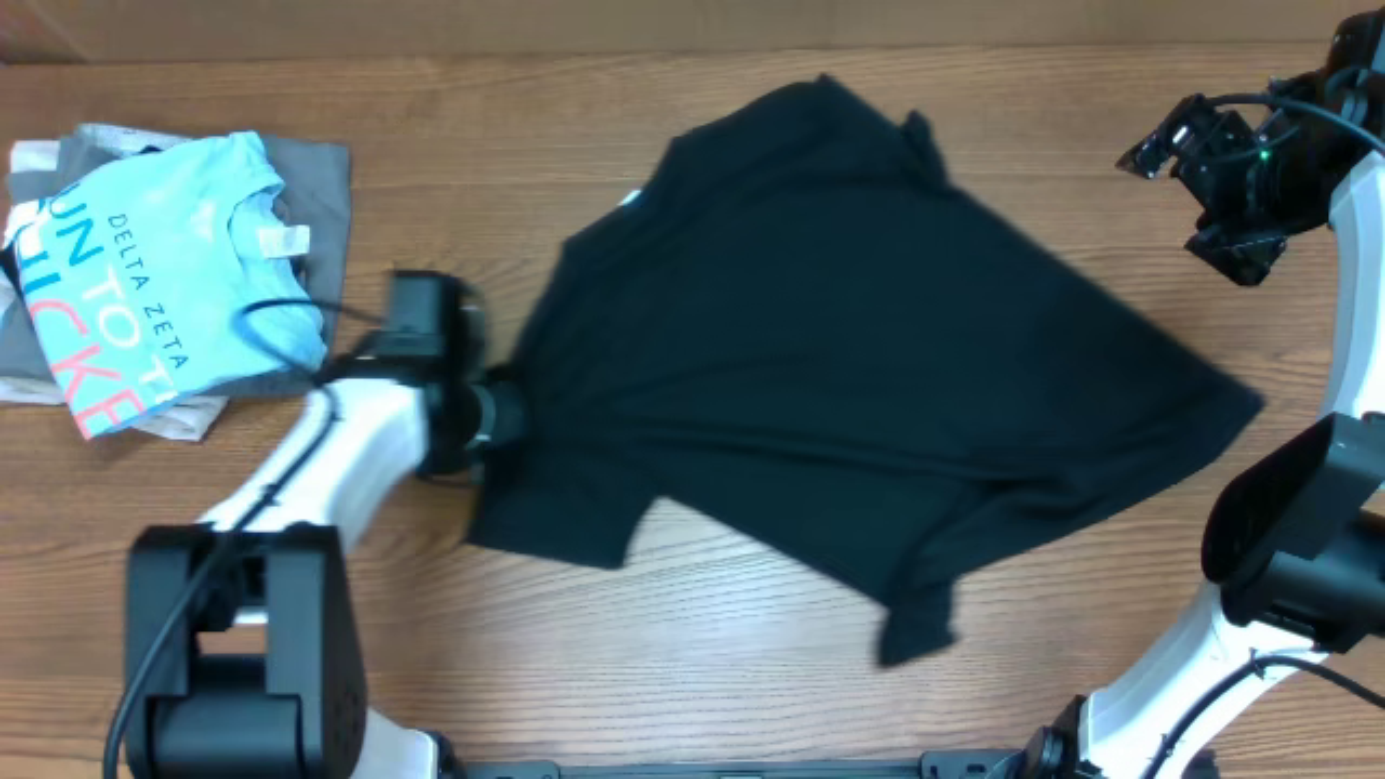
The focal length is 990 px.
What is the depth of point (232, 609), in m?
0.484
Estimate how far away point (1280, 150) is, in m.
0.668
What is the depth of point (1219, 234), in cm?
73.2
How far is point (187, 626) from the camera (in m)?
0.443
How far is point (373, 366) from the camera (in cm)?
64.2
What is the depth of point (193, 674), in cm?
45.8
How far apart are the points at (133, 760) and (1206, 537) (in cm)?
56.0
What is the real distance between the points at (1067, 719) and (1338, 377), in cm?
32.5
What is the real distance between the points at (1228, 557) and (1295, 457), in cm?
6.8
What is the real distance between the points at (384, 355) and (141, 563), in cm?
24.1
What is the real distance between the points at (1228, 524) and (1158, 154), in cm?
32.2
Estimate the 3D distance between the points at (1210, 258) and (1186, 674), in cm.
36.6
